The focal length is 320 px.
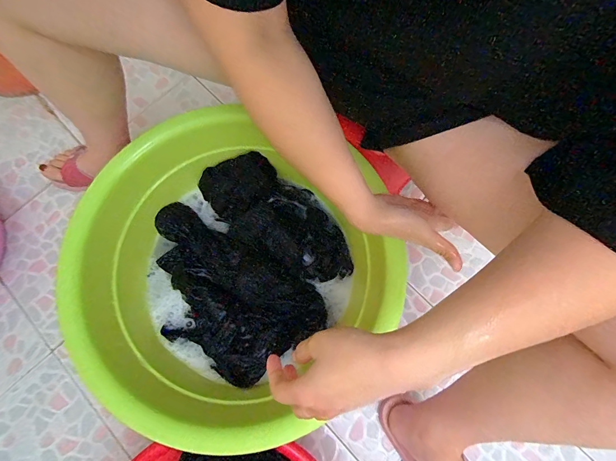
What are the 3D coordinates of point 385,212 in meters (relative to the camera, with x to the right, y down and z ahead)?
(0.090, -0.021, 0.375)

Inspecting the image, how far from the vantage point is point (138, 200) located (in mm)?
533

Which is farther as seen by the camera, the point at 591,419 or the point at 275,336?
the point at 275,336

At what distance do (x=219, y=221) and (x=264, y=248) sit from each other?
0.098 m

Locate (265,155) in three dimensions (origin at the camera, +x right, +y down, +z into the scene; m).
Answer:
(-0.078, -0.138, 0.585)

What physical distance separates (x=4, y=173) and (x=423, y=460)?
98.6cm

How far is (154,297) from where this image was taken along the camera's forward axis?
56.8 centimetres

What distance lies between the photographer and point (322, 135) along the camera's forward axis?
0.337 meters

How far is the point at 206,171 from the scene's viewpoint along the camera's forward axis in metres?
0.579

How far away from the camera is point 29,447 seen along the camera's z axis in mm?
565

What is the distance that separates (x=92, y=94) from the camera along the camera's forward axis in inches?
17.81

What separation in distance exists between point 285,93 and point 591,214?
0.273 meters

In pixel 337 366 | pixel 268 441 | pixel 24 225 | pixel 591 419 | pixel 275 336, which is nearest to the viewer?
pixel 337 366

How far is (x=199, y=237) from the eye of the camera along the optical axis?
59.1cm

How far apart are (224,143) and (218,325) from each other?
31.9 cm

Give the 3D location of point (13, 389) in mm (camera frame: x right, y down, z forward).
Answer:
(-540, 291, 585)

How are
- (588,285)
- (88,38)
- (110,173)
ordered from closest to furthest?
(588,285)
(88,38)
(110,173)

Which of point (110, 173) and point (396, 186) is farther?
point (396, 186)

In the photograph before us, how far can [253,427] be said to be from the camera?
0.423m

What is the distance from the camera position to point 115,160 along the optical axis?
0.489 meters

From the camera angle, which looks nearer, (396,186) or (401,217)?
(401,217)

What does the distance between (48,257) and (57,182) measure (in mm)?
158

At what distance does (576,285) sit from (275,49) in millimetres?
289
